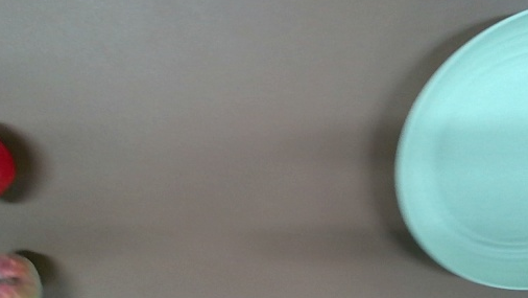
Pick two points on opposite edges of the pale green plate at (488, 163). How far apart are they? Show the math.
True size: about 20.7 cm
Opposite edges: (487, 29), (487, 284)
Size in the image = 284 - 29 = 255 px
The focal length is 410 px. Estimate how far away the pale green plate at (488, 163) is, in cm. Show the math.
Distance = focal length * true size / size in the image = 410 * 20.7 / 255 = 33.3 cm
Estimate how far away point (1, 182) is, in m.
0.360
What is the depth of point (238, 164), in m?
0.366
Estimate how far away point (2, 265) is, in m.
0.389
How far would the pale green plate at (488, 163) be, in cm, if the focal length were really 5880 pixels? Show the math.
Distance = focal length * true size / size in the image = 5880 * 20.7 / 255 = 477.3 cm
